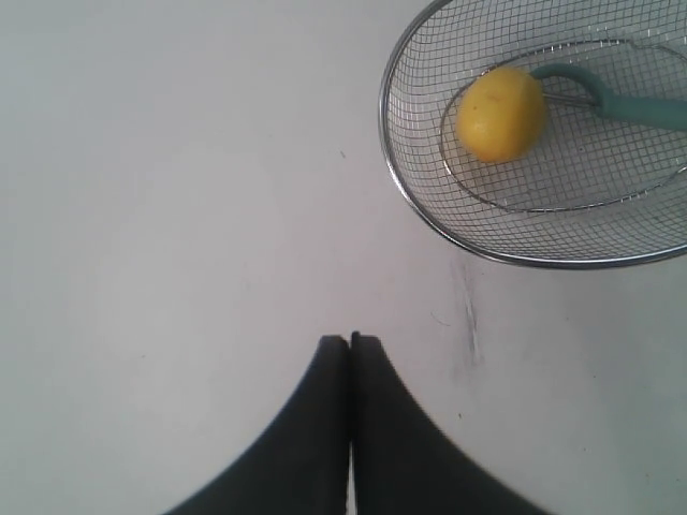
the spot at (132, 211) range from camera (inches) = 15.6
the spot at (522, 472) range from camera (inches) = 14.6
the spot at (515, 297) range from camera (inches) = 15.3
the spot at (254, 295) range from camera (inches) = 15.4
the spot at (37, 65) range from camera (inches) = 16.0
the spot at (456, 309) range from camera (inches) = 15.2
